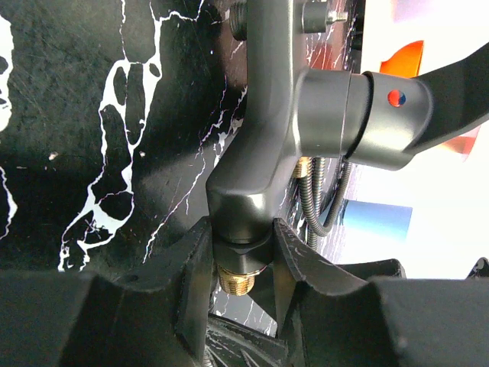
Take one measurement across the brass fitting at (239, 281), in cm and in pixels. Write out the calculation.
True size ≈ 1.9 cm
Edges: (219, 279), (254, 284)
Size in the image = sqrt((254 - 219)^2 + (284 - 279)^2) = 35 px
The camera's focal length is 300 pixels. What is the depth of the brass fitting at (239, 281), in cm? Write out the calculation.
Depth = focal length * true size / size in the image = 300 * 1.9 / 35 = 16.3 cm
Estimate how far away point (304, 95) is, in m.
0.152
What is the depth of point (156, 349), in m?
0.063
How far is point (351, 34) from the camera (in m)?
0.405
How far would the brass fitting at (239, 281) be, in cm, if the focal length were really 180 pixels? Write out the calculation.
Depth = focal length * true size / size in the image = 180 * 1.9 / 35 = 9.8 cm
